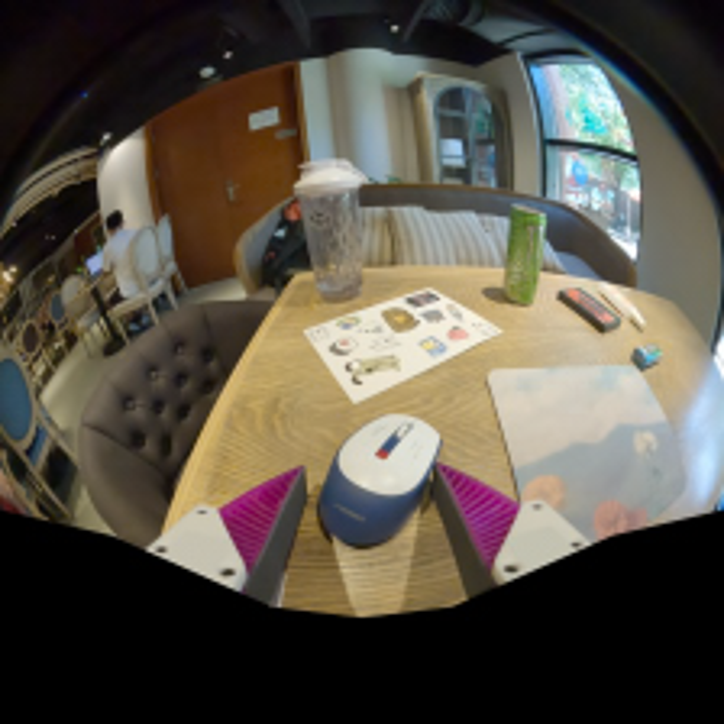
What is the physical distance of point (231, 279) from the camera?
297.2cm

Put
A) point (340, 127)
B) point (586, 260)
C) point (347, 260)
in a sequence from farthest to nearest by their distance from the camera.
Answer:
point (340, 127), point (586, 260), point (347, 260)

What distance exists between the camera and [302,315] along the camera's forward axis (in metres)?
0.419

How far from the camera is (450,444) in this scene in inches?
8.74

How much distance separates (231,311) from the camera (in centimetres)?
65.1

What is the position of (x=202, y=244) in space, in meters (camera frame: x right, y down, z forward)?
(-1.894, -1.384, 2.730)

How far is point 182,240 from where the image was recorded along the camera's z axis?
266.2 centimetres

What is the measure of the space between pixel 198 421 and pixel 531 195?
1798 mm

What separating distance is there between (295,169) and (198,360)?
266.8 cm

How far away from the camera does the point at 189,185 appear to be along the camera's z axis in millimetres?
2273

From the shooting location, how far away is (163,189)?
2210 mm

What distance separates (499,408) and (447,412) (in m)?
0.051

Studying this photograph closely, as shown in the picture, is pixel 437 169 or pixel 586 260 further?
pixel 437 169

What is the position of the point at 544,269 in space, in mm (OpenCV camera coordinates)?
(783, -394, 984)

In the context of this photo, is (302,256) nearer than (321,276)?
No

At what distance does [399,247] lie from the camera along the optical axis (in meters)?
1.101

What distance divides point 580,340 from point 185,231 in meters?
3.651

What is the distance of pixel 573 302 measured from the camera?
0.371 meters

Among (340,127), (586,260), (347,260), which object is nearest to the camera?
(347,260)

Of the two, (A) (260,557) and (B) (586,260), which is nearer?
(A) (260,557)

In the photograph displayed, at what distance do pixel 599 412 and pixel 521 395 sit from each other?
0.100 metres

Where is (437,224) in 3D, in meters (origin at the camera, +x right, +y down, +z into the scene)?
(0.335, -0.608, 1.123)

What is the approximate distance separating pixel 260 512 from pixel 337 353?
244mm
